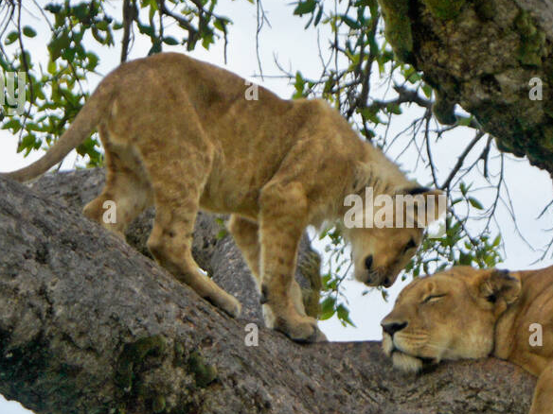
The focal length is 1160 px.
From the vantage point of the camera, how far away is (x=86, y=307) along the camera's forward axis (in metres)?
3.54

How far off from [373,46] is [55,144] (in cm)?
222

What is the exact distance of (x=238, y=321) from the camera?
174 inches

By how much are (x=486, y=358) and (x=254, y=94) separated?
1745 mm

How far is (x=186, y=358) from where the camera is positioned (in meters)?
3.72

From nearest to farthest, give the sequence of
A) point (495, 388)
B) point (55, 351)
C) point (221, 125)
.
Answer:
point (55, 351)
point (495, 388)
point (221, 125)

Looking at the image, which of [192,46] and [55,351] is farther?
[192,46]

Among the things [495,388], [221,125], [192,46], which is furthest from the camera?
[192,46]

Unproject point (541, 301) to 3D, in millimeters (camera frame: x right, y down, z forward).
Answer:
(1104, 397, 4755)

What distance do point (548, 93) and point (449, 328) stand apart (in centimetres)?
203

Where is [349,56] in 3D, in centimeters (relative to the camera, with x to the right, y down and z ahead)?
(46, -93, 719)

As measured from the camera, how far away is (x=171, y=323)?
3.75 m

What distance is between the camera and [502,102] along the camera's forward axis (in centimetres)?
289

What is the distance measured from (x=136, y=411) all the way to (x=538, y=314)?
71.9 inches

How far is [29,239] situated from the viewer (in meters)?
3.53

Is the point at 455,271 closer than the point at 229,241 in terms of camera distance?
Yes

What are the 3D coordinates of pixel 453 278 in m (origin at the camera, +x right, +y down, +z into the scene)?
(0.78, 0.32, 5.07)

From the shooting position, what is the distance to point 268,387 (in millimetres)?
3967

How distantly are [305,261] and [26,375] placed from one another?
2919mm

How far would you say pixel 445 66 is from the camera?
2.90 m

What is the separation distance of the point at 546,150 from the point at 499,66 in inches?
10.9

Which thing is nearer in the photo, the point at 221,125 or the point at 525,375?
the point at 525,375

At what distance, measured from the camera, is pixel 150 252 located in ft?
16.5
